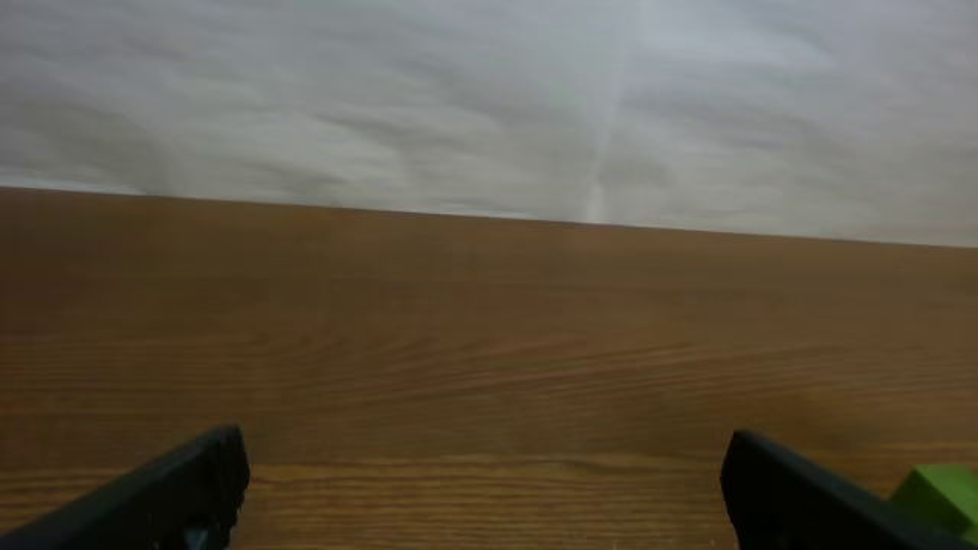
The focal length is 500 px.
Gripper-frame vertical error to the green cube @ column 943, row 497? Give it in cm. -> 10.2 centimetres down
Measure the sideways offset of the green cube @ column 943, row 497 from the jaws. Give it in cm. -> 19.2 centimetres to the right
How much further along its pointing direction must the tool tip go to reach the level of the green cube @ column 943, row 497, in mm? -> approximately 87 millimetres
